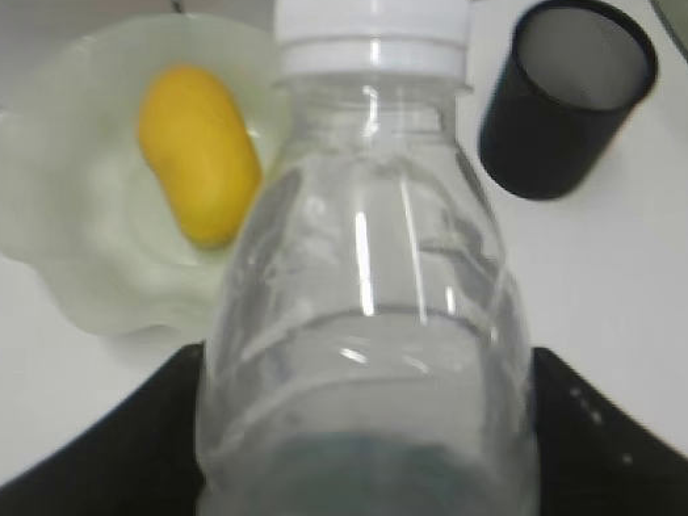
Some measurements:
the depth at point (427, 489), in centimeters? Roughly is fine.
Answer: 9 centimeters.
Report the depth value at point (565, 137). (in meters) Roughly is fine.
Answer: 0.36 meters.
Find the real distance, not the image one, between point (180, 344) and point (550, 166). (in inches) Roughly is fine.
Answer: 10 inches.
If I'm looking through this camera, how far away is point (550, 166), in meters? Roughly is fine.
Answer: 0.39 meters.
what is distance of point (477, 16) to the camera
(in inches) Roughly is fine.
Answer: 20 inches.
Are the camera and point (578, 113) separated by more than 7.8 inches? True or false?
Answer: True.
